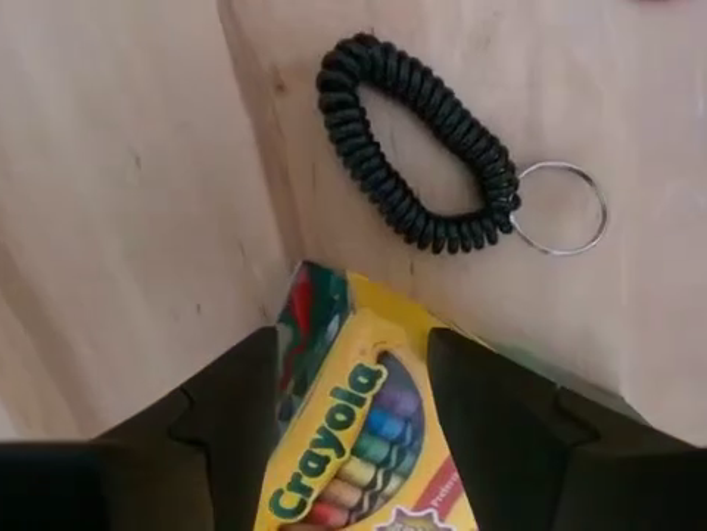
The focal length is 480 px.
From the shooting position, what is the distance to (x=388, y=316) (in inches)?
4.30

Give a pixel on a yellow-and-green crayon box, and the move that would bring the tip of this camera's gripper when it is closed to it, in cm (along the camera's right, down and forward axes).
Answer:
(352, 428), offset (-0.1, 1.9, 0.3)

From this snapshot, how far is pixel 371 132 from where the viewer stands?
119mm

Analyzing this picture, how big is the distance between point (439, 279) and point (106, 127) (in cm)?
9.4

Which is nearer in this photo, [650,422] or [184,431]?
[184,431]

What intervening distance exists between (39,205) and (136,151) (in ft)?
0.097

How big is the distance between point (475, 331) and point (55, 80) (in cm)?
12.7

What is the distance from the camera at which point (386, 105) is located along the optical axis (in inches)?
4.62

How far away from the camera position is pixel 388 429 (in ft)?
0.376

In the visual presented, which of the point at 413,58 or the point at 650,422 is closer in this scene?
the point at 413,58

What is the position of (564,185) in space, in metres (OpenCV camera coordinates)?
(0.055, -0.021, 0.129)

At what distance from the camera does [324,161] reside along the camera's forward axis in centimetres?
12.0

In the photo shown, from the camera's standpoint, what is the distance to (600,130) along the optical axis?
0.126 m

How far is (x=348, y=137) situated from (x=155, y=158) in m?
0.048

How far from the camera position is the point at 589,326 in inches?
5.64

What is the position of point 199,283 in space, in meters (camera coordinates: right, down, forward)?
(-0.042, 0.005, 0.126)

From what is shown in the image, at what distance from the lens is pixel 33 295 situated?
0.122m

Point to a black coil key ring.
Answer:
[419,148]

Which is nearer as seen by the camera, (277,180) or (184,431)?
(184,431)
